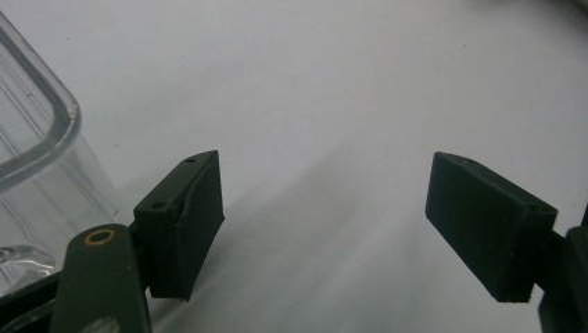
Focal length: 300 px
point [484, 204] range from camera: 0.078m
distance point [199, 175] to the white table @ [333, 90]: 0.112m
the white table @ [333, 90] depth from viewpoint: 0.170m
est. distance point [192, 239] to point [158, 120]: 0.084m
